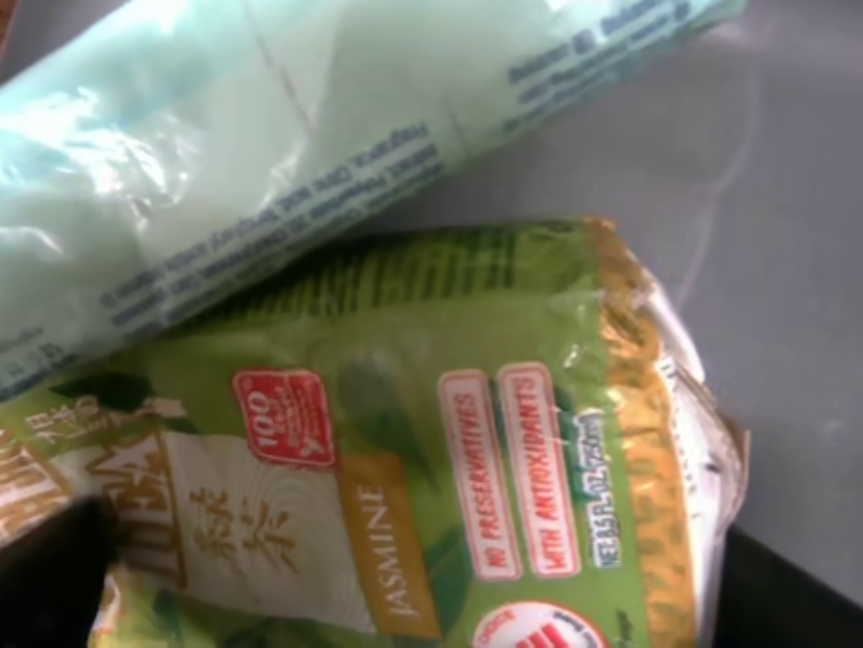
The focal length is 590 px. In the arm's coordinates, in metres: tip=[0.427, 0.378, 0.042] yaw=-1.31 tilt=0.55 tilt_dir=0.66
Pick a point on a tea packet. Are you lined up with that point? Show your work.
Tea packet: pixel (383, 485)
Spot straight below the gripper: (360, 531)
Offset right in the image ≈ 0.009 m
Offset up in the image ≈ 0.013 m
Image right, in the arm's axes = (cos(yaw), sin(yaw)) = (cos(-1.31), sin(-1.31)) = (0.258, -0.966)
Image up, in the arm's axes = (-sin(yaw), cos(yaw)) = (0.966, 0.258)
Move = offset right · image right + offset up · image up = 0.009 · (0.258, -0.966) + 0.013 · (0.966, 0.258) = (0.015, -0.005) m
Goal = tip + move = (0.427, 0.378) + (0.015, -0.005) = (0.442, 0.373) m
Distance to move = √(0.015² + (-0.005)²) = 0.016 m
Lined up (within 0.02 m)? 0.016 < 0.02, so yes
